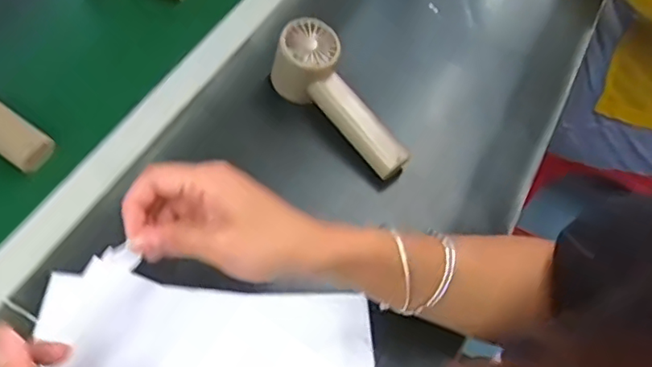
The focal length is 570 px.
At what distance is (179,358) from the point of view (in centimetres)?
41.1

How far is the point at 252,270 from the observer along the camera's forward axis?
34.9cm

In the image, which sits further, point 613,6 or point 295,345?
point 613,6

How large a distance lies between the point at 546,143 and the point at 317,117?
0.50 metres

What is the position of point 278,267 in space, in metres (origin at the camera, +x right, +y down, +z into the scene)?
(-0.029, 0.051, 0.352)

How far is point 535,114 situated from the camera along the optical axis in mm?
854

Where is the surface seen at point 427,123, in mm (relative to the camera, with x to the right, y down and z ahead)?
(174, -104, 988)

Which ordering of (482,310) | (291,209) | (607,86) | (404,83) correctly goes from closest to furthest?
(291,209)
(482,310)
(607,86)
(404,83)

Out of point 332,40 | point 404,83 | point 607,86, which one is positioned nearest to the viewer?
point 332,40

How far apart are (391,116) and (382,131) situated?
52.5 cm

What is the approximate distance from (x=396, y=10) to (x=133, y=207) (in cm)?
59.8

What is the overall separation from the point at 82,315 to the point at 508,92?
2.187 feet

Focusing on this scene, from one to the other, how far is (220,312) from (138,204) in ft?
0.39

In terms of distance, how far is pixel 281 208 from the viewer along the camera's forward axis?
36.5 centimetres

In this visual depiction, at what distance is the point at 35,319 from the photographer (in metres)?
0.41

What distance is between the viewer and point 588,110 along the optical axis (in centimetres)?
81.6

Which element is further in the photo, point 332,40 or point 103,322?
point 332,40

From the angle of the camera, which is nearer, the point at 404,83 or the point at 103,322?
the point at 103,322

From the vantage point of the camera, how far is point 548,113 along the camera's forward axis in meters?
0.84

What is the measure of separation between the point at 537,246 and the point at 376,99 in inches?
24.52

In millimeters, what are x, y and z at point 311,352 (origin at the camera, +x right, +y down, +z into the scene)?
(-11, 123, 424)

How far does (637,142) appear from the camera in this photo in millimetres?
806

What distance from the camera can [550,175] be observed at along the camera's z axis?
3.168ft
